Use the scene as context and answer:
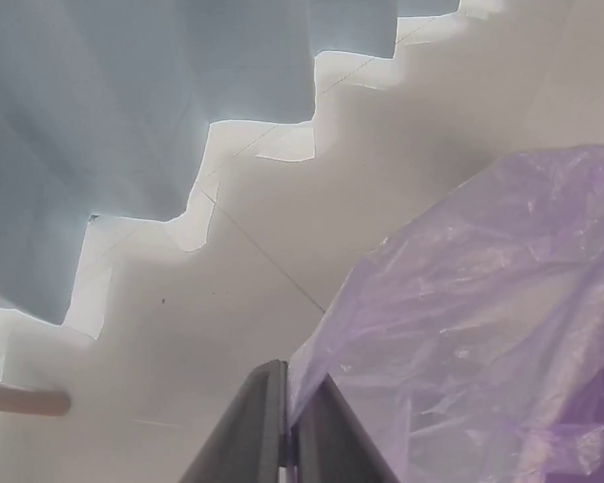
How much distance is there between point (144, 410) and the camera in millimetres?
321

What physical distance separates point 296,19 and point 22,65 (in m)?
0.26

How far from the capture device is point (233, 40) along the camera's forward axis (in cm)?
33.4

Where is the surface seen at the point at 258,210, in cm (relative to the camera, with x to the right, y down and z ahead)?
(-5.4, -3.8, 42.0)

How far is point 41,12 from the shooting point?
0.16m

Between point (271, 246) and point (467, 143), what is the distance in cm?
30.3

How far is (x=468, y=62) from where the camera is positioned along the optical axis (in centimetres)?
51.9

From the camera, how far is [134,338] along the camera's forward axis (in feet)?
1.17

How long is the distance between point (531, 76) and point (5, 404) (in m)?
0.83

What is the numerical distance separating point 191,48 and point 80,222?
9.61 inches

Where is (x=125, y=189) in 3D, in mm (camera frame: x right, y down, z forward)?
(-182, -51, 327)

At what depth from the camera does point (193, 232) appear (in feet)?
1.36

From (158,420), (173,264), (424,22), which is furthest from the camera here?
(424,22)

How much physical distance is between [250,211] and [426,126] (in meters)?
0.28

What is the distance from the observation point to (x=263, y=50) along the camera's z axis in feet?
1.13

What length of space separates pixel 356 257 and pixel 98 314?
308 mm

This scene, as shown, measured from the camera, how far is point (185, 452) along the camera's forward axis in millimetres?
302

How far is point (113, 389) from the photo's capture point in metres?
0.33

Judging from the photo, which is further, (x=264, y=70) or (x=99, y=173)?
(x=264, y=70)

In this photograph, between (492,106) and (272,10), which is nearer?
(272,10)

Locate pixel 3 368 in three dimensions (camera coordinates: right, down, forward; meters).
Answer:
(-0.373, 0.177, 0.341)

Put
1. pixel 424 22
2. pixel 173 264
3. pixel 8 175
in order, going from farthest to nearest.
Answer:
pixel 424 22, pixel 173 264, pixel 8 175
